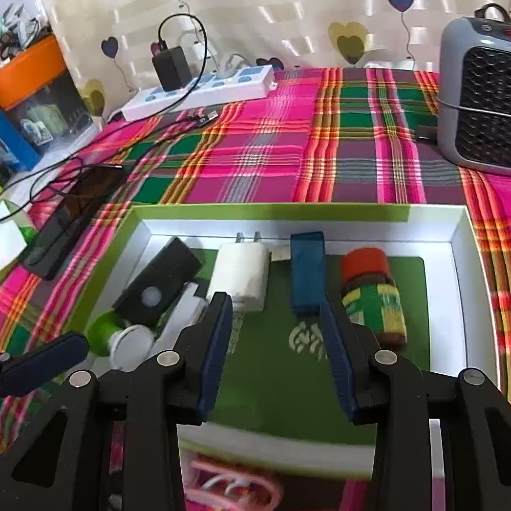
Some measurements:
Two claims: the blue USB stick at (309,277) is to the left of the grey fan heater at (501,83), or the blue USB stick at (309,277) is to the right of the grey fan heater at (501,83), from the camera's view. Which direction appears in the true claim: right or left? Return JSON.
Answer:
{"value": "left"}
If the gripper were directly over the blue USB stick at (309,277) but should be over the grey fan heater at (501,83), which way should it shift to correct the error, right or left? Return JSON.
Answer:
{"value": "right"}
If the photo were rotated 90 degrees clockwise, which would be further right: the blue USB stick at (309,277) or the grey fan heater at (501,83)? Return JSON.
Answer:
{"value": "the grey fan heater"}
